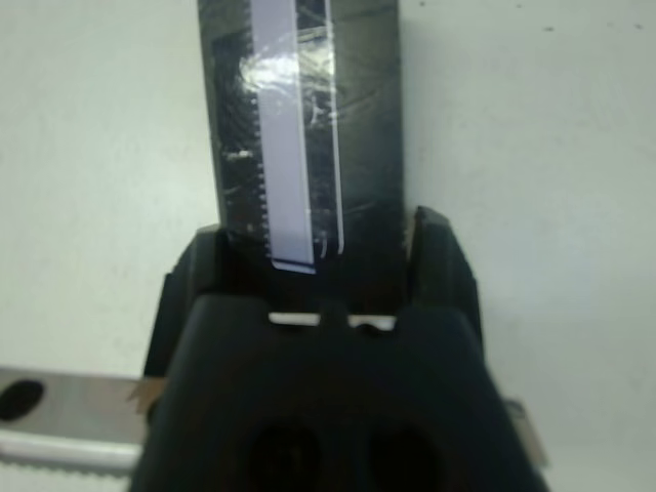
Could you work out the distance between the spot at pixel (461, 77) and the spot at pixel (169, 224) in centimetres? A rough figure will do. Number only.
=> 12
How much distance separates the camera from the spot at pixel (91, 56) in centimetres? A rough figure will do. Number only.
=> 11
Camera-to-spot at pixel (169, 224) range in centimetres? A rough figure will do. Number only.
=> 11
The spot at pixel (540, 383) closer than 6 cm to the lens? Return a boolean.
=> False
